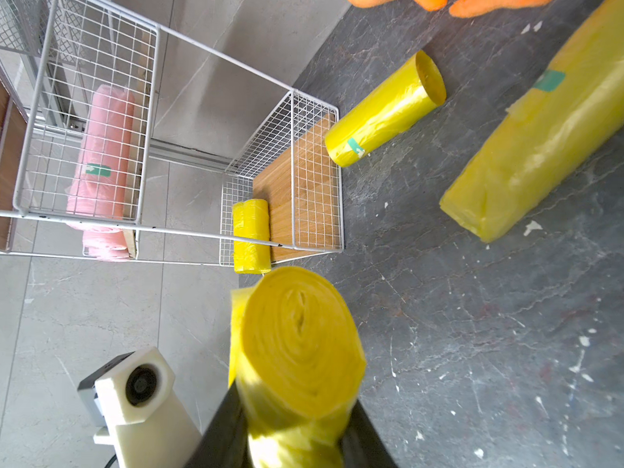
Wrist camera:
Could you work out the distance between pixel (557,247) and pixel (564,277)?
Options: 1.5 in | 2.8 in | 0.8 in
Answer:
0.8 in
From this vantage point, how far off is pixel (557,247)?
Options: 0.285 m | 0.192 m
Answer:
0.192 m
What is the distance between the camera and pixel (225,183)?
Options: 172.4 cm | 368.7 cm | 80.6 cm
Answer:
80.6 cm
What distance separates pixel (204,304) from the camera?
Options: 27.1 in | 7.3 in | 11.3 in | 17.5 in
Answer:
27.1 in
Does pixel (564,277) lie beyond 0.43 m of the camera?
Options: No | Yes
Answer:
No
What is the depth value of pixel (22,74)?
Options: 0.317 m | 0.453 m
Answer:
0.453 m
